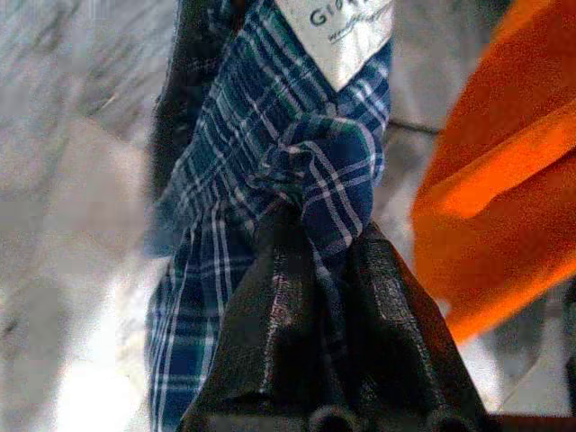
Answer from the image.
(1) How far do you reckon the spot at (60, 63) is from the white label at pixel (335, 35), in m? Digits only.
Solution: 1.12
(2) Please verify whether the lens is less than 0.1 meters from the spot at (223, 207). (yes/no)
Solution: No.
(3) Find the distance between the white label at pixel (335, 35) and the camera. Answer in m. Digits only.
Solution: 0.10
